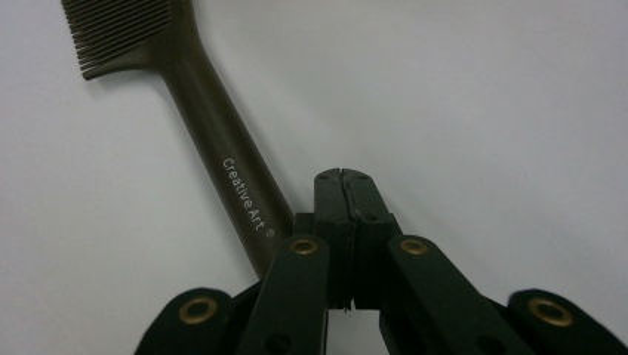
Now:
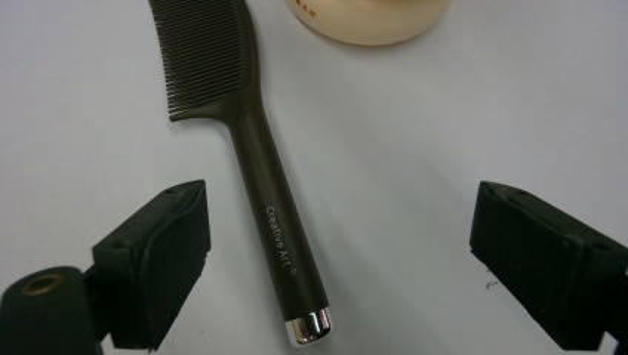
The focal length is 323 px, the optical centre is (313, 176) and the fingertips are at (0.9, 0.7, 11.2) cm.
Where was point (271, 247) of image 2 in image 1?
[237, 208]
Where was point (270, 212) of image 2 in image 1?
[228, 165]
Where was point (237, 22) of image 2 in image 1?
out of view
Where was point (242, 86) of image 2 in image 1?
[171, 24]
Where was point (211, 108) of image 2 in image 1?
[134, 57]
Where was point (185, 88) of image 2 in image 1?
[97, 37]
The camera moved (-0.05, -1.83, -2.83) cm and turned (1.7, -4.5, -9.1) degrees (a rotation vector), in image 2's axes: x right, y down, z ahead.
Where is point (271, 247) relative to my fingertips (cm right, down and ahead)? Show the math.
Same point in image 1: (237, 208)
Lens distortion: small
Corrected for the turn = (237, 208) rotated by (-1.7, 4.5, 9.1) degrees = (258, 207)
Disparity in y = 207 − 247 = -40 px
Pixels from centre = 207 − 176 = 31 px
Depth = (focal length × move down − pixels from centre × move ahead) / disparity = (323 × (-1.83) − 31 × (-2.83)) / (-40) = (-591.09 − (-87.73)) / (-40) = -503.36 / (-40) = 12.6 cm
Right of the camera = (x − centre x) × depth / focal length = (271 − 313) × 12.6 / 323 = -1.6 cm
Down from the camera = (y − centre y) × depth / focal length = (247 − 176) × 12.6 / 323 = 2.8 cm
Offset = (right, down, depth) − fingertips = (-1.6, 2.8, 12.6) − (0.9, 0.7, 11.2) = (-2.5, 2.1, 1.4) cm
Would the fingertips close on that exact spot? no
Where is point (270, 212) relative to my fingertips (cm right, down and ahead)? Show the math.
Same point in image 1: (228, 165)
Lens distortion: small
Corrected for the turn = (228, 165) rotated by (-1.7, 4.5, 9.1) degrees = (257, 164)
Disparity in y = 164 − 212 = -48 px
Pixels from centre = 164 − 176 = -12 px
Depth = (focal length × move down − pixels from centre × move ahead) / disparity = (323 × (-1.83) − (-12) × (-2.83)) / (-48) = (-591.09 − 33.96) / (-48) = -625.05 / (-48) = 13.0 cm
Right of the camera = (x − centre x) × depth / focal length = (270 − 313) × 13.0 / 323 = -1.7 cm
Down from the camera = (y − centre y) × depth / focal length = (212 − 176) × 13.0 / 323 = 1.4 cm
Offset = (right, down, depth) − fingertips = (-1.7, 1.4, 13.0) − (0.9, 0.7, 11.2) = (-2.6, 0.7, 1.8) cm
Would the fingertips close on that exact spot? maybe
